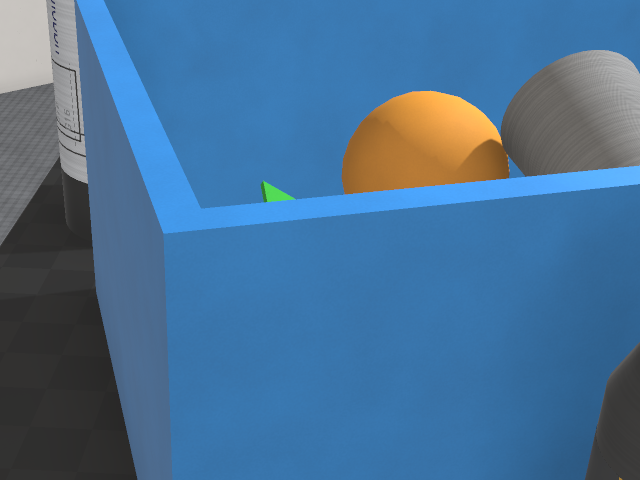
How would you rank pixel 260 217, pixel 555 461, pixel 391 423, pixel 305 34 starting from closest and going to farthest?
pixel 260 217 → pixel 391 423 → pixel 555 461 → pixel 305 34

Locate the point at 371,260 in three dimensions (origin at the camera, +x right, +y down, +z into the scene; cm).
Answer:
(1.5, 0.6, 27.9)

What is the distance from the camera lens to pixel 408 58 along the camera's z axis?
1.738ft

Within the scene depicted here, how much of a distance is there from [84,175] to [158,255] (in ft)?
1.09

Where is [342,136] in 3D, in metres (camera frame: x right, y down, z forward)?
(0.013, -0.058, 0.539)

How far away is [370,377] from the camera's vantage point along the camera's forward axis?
29.9 centimetres

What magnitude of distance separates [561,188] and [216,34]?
9.90 inches

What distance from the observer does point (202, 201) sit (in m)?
0.53

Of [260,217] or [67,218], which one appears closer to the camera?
[260,217]

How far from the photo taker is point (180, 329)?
0.27 meters

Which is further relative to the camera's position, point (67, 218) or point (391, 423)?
point (67, 218)

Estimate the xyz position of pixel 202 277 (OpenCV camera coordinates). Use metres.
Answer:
(-0.032, 0.010, 0.264)

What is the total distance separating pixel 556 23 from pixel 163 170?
331 mm

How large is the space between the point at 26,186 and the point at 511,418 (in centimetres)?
231.2

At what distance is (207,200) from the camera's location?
0.53m

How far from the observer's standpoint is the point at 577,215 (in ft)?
0.97

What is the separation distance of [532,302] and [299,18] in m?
0.25

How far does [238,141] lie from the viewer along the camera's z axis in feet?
1.71

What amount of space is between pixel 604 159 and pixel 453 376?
130mm

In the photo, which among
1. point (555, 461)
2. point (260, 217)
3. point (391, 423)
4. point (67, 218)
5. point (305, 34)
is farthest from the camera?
point (67, 218)

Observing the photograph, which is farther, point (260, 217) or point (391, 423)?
point (391, 423)

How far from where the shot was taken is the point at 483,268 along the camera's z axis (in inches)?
11.54

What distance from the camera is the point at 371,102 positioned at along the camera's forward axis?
21.07 inches
